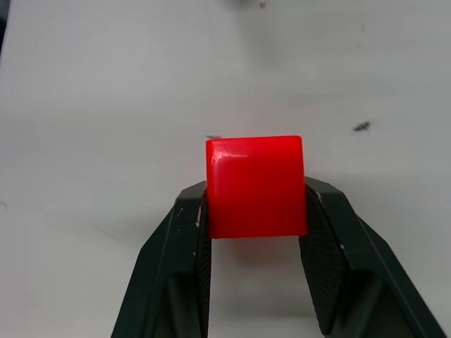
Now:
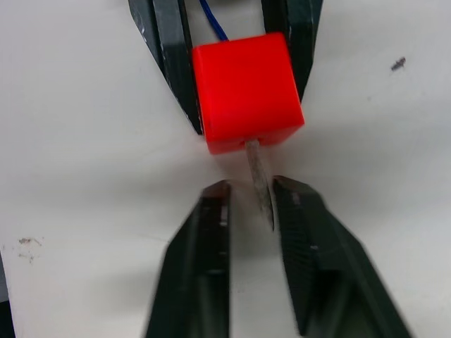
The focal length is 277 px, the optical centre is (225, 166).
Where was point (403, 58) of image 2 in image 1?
[370, 123]
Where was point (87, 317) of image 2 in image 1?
[23, 280]
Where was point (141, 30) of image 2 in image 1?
moved
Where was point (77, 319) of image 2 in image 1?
[15, 279]
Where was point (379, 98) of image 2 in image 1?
[337, 154]
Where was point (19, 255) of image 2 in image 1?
out of view
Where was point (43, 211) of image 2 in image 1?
[20, 180]
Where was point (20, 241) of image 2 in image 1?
out of view
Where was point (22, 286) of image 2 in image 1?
out of view
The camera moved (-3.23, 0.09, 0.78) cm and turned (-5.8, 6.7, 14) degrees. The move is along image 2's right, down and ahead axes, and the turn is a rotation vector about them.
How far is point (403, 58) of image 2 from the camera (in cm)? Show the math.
Same point in image 1: (370, 123)
Lens distortion: small
With the camera's turn undone = (370, 123) rotated by (5.8, -6.7, -14) degrees = (317, 67)
Disparity in x = 317 - 403 = -86 px
Pixels from centre = 317 - 225 = 92 px
Depth = (focal length * move right - pixels from centre * move ahead) / disparity = (277 * (-3.23) - 92 * 0.78) / (-86) = (-894.71 - 71.76) / (-86) = -966.47 / (-86) = 11.2 cm
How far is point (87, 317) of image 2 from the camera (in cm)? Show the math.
Same point in image 1: (23, 280)
Lens distortion: small
With the camera's turn undone = (23, 280) rotated by (5.8, -6.7, -14) degrees = (13, 308)
Disparity in x = 13 - 87 = -74 px
Pixels from centre = 13 - 225 = -212 px
Depth = (focal length * move right - pixels from centre * move ahead) / disparity = (277 * (-3.23) - (-212) * 0.78) / (-74) = (-894.71 - (-165.36)) / (-74) = -729.35 / (-74) = 9.9 cm
